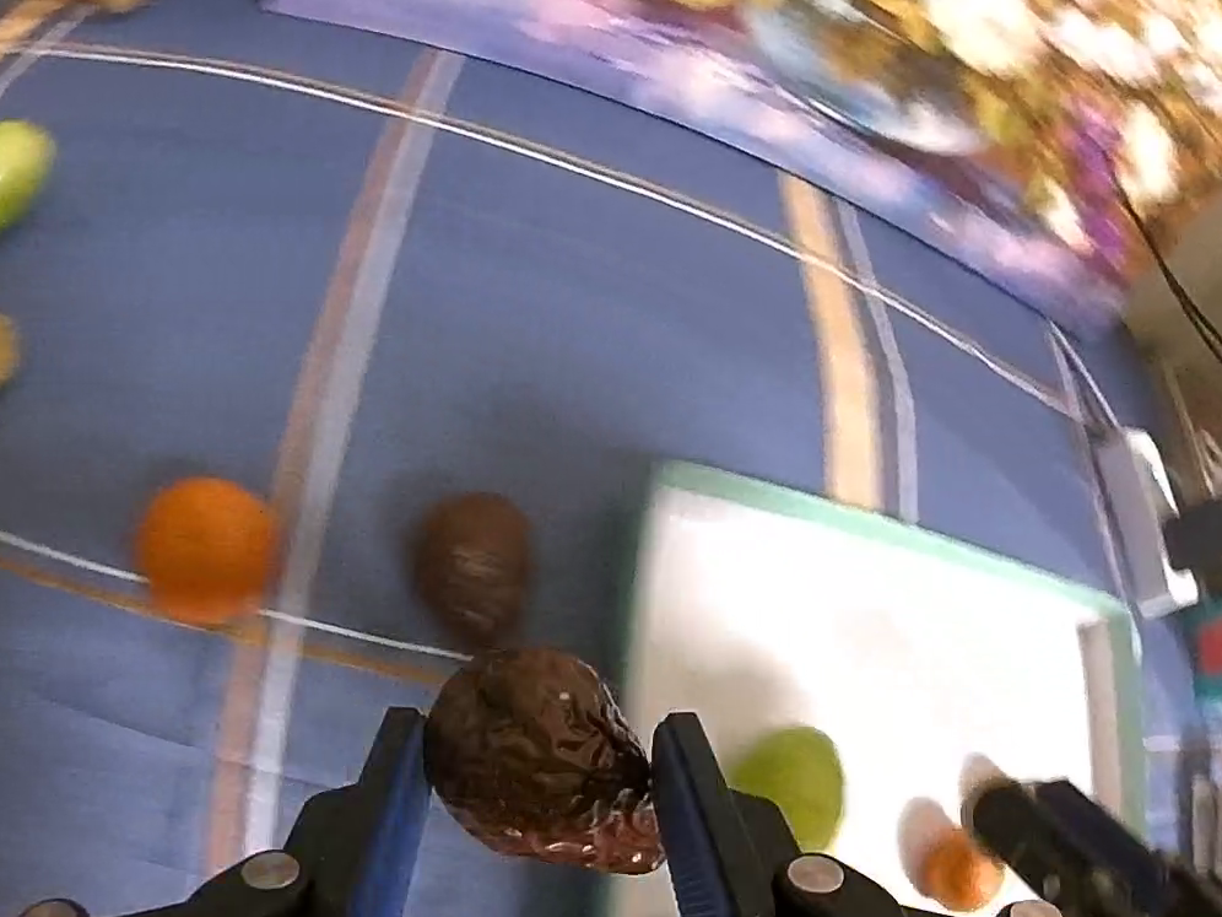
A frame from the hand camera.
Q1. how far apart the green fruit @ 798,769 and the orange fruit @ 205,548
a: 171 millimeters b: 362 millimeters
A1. a

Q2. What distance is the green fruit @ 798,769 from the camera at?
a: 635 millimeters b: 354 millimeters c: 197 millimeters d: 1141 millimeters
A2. c

